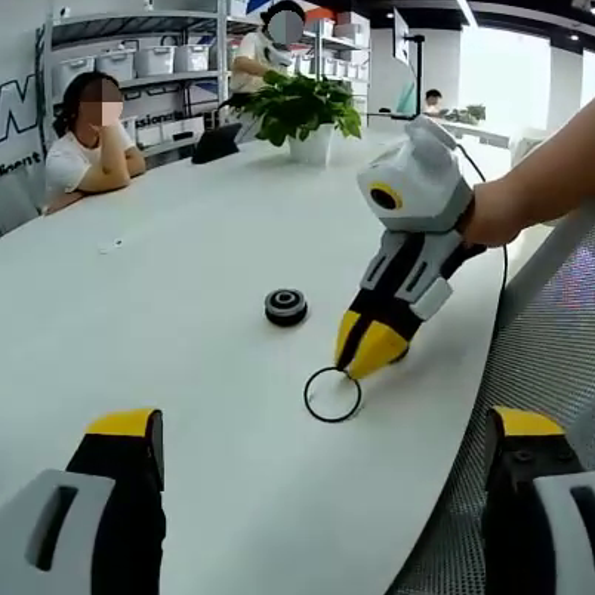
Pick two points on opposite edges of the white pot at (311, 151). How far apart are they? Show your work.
Real size ≈ 12.4 cm
Edges: (290, 139), (330, 146)
Size in pixels = sqrt((330 - 290)^2 + (146 - 139)^2) = 41 px
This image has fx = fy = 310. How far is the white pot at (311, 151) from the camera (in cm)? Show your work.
Depth = focal length * real size / size in pixels = 310 * 12.4 / 41 = 93.8 cm
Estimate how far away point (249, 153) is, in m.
1.115
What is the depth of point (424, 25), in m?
4.043
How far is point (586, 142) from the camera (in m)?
0.216
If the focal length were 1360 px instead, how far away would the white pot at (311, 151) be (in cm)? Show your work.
Depth = focal length * real size / size in pixels = 1360 * 12.4 / 41 = 411.3 cm
